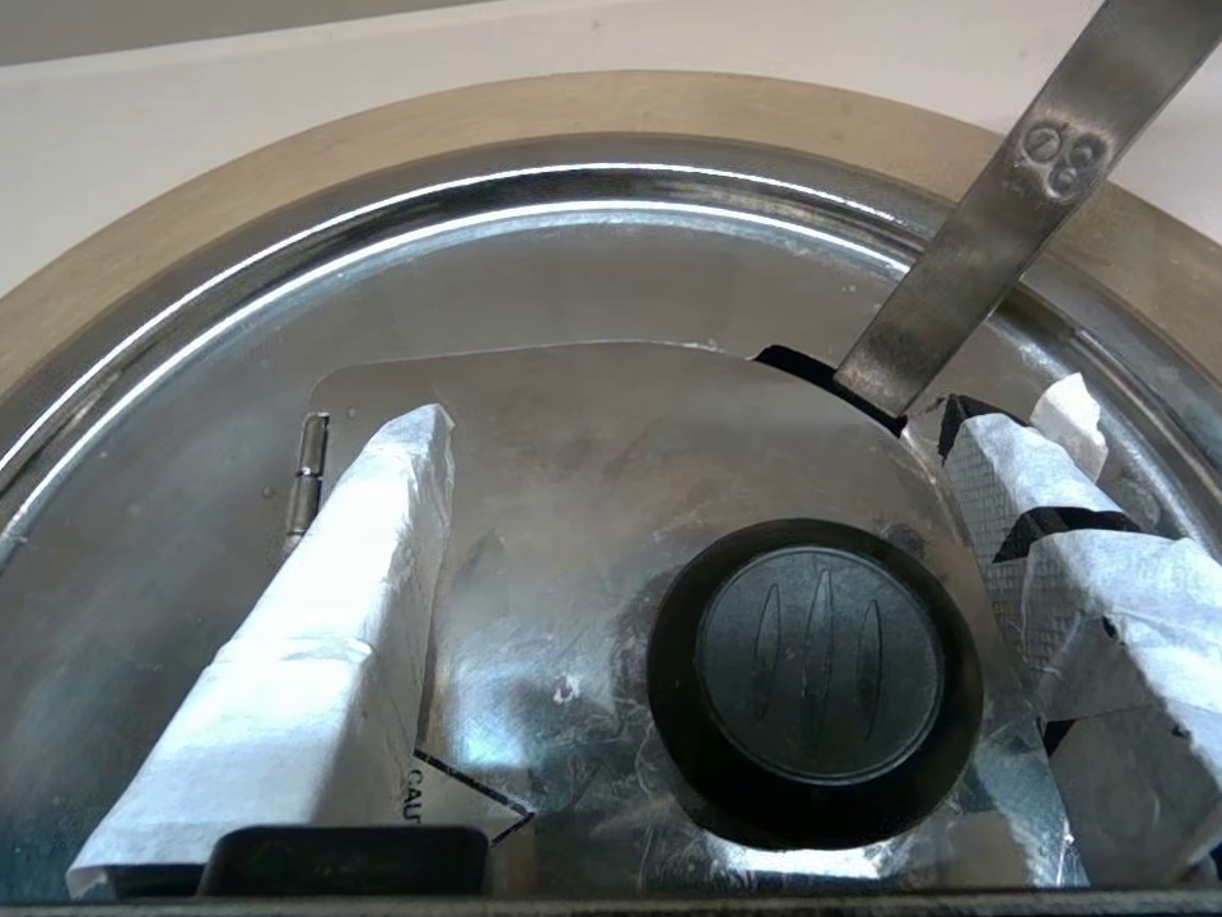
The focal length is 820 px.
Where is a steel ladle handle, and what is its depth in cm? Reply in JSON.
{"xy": [929, 301], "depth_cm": 14.4}
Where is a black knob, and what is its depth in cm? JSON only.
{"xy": [816, 689], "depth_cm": 10.7}
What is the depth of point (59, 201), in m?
0.179
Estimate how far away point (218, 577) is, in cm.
13.6
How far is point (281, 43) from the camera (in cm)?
19.9
